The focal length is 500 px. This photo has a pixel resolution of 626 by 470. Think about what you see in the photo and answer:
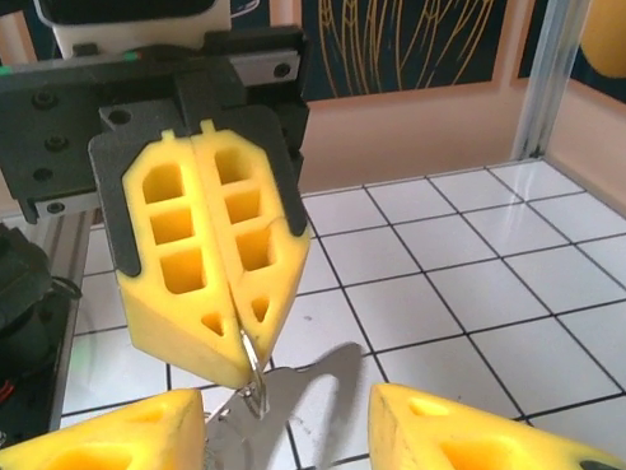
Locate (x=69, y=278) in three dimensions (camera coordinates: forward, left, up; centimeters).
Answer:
(59.0, 29.6, -5.3)

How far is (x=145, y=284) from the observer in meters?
0.116

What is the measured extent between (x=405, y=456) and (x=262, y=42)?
0.135 meters

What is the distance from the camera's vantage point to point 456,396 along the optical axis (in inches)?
18.31

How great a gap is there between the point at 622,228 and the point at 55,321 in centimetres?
69.9

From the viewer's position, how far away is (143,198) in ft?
0.400

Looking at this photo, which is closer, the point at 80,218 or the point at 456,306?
the point at 456,306

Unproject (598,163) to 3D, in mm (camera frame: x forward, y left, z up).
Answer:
(781, -427, 107)

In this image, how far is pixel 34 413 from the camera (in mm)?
433

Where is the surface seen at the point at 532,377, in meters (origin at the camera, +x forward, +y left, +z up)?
(0.483, -0.203, -0.132)

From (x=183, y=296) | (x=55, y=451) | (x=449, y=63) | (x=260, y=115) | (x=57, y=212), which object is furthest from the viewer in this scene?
(x=449, y=63)

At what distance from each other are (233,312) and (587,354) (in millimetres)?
488

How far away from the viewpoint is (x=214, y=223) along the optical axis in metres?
0.126

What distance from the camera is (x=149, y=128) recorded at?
131mm

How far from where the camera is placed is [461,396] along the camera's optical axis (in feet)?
1.526

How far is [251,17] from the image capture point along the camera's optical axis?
0.656 m

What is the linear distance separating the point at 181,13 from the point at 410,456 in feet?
0.404

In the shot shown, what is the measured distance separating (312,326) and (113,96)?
1.390 feet

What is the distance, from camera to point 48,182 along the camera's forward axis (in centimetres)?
15.0

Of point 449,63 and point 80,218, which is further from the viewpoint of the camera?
point 449,63

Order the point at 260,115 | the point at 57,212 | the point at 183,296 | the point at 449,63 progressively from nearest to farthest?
the point at 183,296, the point at 260,115, the point at 57,212, the point at 449,63

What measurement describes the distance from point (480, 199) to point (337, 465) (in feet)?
1.491

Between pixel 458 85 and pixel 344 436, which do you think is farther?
pixel 458 85
